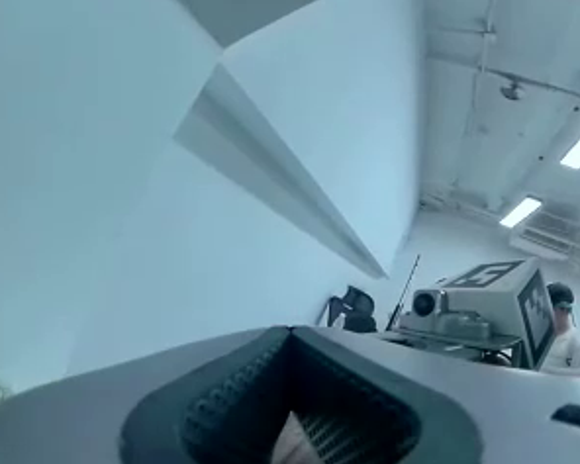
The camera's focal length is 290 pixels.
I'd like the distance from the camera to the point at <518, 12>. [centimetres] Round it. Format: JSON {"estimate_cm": 113}
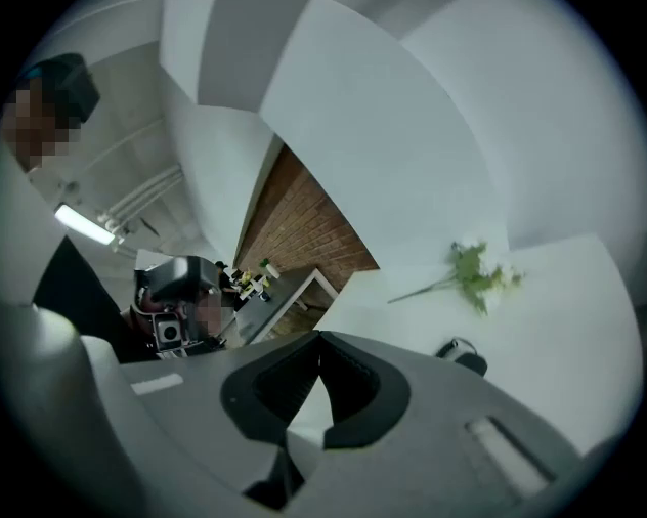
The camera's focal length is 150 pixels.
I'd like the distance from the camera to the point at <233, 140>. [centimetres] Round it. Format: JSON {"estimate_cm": 56}
